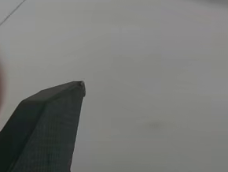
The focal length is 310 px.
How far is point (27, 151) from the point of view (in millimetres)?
67

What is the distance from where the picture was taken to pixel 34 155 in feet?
0.23

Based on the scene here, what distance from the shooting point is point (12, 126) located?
72 millimetres

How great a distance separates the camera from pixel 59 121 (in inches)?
3.26

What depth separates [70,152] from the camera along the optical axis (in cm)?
9.0

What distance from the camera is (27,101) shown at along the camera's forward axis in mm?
80

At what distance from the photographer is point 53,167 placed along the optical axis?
0.258ft

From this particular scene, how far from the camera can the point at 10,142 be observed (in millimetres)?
68

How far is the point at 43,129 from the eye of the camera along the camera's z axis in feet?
0.24
